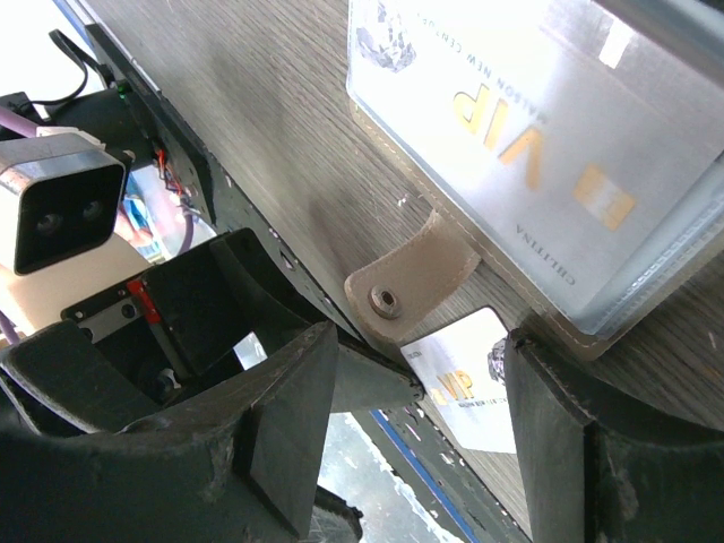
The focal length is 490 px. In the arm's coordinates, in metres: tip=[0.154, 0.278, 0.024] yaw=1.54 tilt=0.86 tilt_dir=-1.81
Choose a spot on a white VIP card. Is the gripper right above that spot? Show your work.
White VIP card: at (454, 359)
Going straight down, the gripper lands at: (472, 302)
Gap right in the picture ~ -0.007 m
Gap up in the picture ~ -0.036 m
Picture right, in the arm's axes = (cos(yaw), sin(yaw)) = (cos(1.54), sin(1.54)) = (0.031, 1.000)
Picture up, in the arm's axes = (-sin(yaw), cos(yaw)) = (-1.000, 0.031)
Move = gap right * picture right + gap up * picture up = -0.007 * (0.031, 1.000) + (-0.036) * (-1.000, 0.031) = (0.036, -0.008) m
Target = tip + move = (0.154, 0.278) + (0.036, -0.008) = (0.190, 0.270) m
Distance to move = sqrt(0.036**2 + (-0.008)**2) = 0.037 m
Lined up (within 0.02 m)? 0.037 >= 0.02, so no
